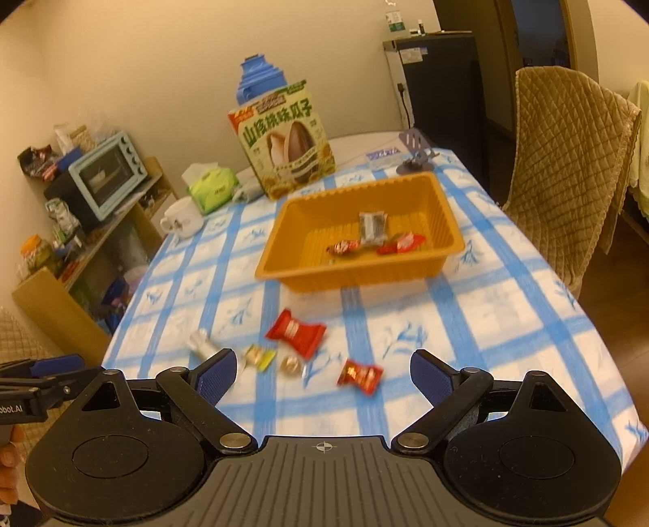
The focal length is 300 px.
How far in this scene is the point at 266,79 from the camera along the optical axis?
2.054 feet

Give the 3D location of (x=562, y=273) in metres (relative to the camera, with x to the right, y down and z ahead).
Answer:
(0.692, -0.021, 0.683)

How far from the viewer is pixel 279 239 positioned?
47.3 centimetres

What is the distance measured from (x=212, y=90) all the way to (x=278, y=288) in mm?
1172

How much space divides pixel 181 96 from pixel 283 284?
4.144 ft

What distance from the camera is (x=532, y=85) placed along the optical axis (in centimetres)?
58.1

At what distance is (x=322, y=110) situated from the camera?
1.212 meters

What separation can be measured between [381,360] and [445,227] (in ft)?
0.645

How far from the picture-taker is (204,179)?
78.3cm

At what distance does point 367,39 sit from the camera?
97.3 centimetres

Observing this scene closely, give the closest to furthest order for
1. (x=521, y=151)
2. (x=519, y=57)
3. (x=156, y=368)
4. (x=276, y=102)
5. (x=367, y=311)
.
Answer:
(x=367, y=311) < (x=156, y=368) < (x=276, y=102) < (x=521, y=151) < (x=519, y=57)

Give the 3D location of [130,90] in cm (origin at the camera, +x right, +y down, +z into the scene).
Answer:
(-95.1, -93.2, 103.5)

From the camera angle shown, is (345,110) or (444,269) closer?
(444,269)

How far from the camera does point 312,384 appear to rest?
0.337 m

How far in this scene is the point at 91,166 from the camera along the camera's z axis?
3.161 feet

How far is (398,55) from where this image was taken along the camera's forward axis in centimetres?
80.2

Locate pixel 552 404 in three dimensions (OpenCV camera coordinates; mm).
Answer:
(66, 36, 64)

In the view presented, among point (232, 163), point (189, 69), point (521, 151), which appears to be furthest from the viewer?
point (232, 163)

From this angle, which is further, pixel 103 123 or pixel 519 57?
pixel 519 57

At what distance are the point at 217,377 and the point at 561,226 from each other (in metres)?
0.961

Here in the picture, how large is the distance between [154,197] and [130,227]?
0.231 metres

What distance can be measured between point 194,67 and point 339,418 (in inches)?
57.39

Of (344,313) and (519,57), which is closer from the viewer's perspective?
(344,313)
